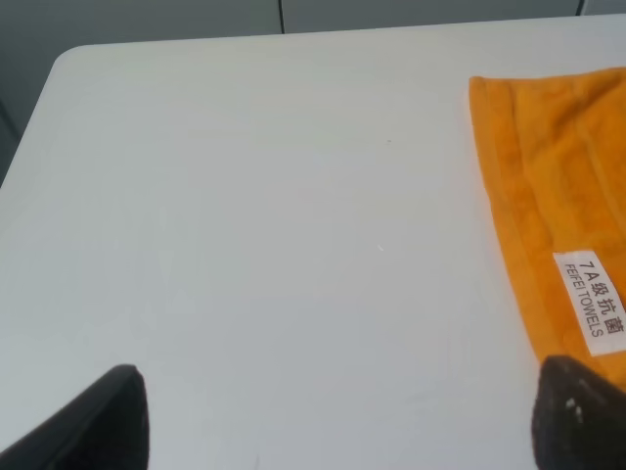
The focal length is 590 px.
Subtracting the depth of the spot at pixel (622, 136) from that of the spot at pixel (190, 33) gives 11.9 inches.
